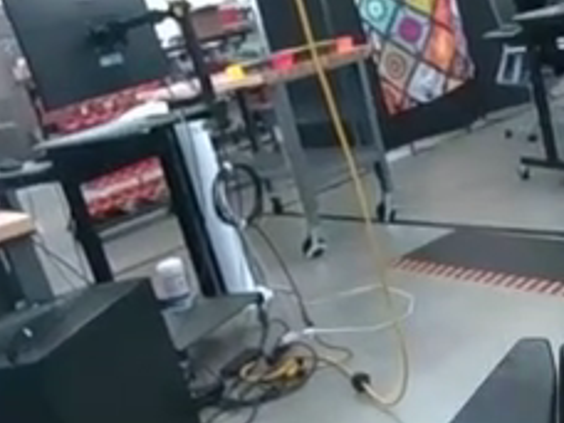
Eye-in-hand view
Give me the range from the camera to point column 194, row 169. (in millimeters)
about 3344mm
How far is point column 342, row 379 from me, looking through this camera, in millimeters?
about 2730mm
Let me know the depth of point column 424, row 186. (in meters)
about 4.829m
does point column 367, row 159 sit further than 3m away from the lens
yep
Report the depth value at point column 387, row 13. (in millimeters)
about 5576mm
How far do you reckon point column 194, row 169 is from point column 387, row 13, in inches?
about 108.2in
